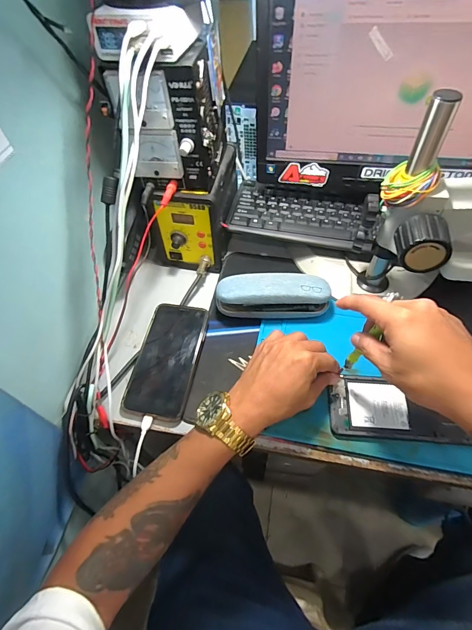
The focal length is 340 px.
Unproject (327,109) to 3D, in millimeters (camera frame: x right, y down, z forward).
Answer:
(119, -265, 446)

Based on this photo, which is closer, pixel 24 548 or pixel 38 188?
pixel 38 188

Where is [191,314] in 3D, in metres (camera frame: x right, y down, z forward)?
(-0.063, 0.000, 0.484)

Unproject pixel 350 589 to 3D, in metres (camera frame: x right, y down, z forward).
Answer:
(0.287, 0.690, 0.865)

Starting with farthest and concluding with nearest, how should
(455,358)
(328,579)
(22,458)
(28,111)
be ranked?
1. (328,579)
2. (22,458)
3. (28,111)
4. (455,358)

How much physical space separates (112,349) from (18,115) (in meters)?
0.282

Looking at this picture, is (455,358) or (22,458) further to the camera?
(22,458)

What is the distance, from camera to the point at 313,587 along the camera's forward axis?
0.592 meters

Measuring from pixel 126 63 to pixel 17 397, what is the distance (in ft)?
1.118

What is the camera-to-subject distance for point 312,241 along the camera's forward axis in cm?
52.7

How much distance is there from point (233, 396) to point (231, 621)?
0.303 meters

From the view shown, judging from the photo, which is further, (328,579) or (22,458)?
(328,579)

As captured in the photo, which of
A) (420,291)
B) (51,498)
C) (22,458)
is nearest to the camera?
(22,458)

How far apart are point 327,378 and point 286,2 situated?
418 millimetres

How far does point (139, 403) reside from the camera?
1.398 ft

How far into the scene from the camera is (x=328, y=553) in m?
0.917

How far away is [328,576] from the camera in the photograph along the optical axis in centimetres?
89.5

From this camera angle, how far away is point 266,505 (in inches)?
38.56

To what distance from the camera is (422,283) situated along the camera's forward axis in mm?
515

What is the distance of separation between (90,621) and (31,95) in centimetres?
48.0

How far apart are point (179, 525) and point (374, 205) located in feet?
1.308

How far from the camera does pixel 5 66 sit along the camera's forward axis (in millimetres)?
301

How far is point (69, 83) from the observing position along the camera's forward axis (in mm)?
381
